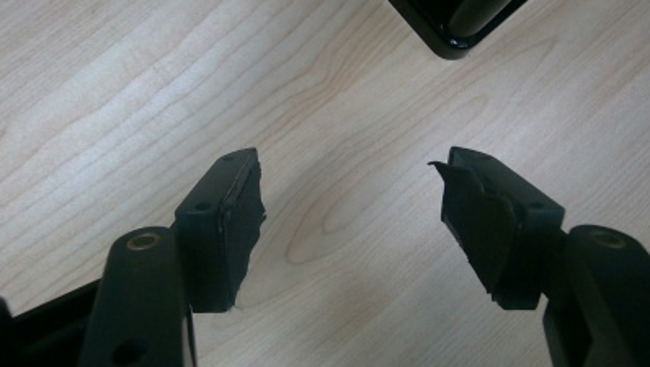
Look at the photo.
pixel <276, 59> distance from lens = 6.7 inches.
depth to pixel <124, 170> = 6.5 inches.
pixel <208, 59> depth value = 6.6 inches.
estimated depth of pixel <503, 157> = 7.0 inches.
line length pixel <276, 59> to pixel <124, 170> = 3.5 inches.
